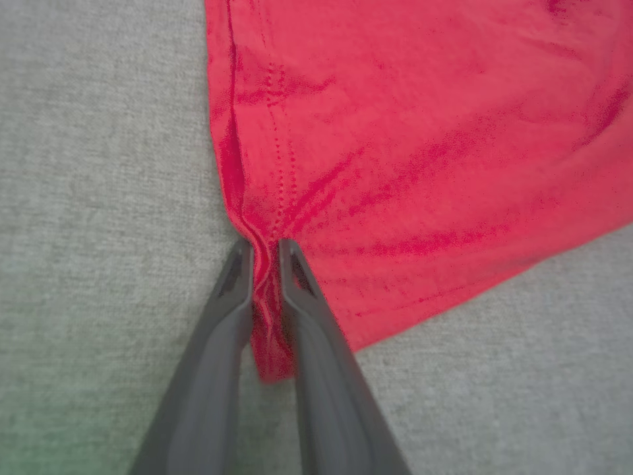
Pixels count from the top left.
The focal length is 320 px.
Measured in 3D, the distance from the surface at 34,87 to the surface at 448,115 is 0.148 m.
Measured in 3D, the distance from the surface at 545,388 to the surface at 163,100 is 0.159 m.
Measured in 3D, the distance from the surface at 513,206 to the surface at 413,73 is 0.068 m.
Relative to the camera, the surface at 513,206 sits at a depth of 0.131 m.
